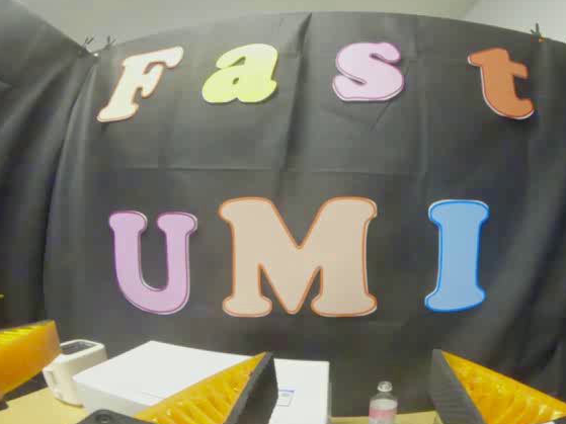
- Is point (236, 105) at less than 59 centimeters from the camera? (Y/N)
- N
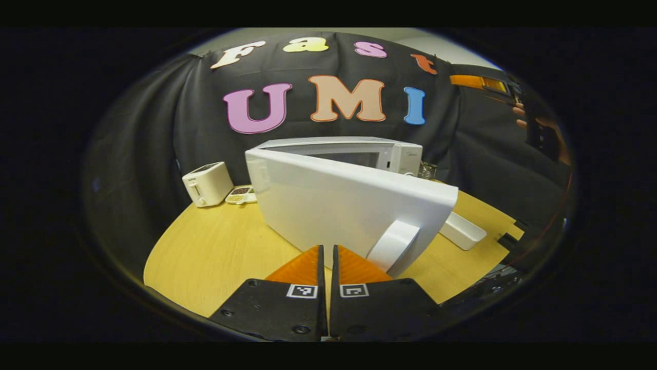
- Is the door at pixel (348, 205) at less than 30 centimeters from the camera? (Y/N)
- Y
